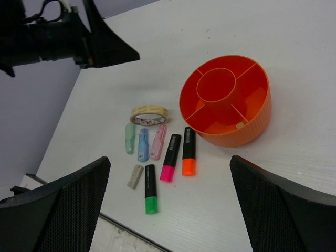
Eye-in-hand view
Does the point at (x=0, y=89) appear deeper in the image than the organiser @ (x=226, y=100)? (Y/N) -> Y
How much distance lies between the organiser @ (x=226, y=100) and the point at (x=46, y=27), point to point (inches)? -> My estimate is 11.1 inches.
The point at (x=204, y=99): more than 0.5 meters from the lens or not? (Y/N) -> N
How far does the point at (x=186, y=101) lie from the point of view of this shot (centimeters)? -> Approximately 38.1 centimeters.
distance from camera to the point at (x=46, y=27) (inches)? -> 11.6 inches from the camera.
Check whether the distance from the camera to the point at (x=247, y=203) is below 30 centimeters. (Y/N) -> Y
